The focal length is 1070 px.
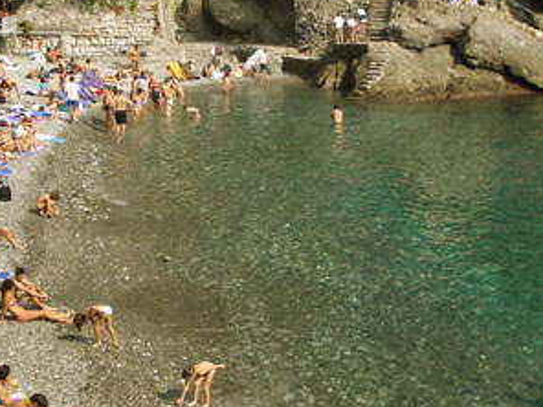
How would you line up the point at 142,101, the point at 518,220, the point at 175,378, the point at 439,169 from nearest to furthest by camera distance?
the point at 175,378, the point at 518,220, the point at 439,169, the point at 142,101

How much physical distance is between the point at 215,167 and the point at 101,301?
8921mm

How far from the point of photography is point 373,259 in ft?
63.3

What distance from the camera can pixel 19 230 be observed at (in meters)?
20.1

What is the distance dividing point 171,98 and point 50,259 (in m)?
14.8

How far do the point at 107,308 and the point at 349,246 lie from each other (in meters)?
6.11

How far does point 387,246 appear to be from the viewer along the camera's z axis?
19976mm

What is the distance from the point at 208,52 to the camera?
39.3 metres

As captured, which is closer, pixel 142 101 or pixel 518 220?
pixel 518 220

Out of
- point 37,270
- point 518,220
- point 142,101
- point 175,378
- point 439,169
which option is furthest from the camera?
point 142,101

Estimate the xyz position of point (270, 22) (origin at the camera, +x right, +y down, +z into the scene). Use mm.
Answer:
(-37, -7118, 41941)

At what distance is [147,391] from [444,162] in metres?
14.1

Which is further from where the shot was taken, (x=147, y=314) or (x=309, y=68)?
(x=309, y=68)

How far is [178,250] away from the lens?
19653 millimetres

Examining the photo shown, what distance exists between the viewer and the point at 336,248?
1980cm

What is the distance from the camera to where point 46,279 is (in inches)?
703

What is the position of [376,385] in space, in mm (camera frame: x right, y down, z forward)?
(1397, 2418, 14156)

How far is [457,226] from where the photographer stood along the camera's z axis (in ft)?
69.7

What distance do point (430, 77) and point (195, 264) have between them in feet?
58.4

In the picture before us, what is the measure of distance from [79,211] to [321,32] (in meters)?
19.4

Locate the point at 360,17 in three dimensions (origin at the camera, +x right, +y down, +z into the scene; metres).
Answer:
(3.09, -6.47, 37.00)

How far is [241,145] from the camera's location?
27749mm

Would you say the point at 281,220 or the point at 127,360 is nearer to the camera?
the point at 127,360
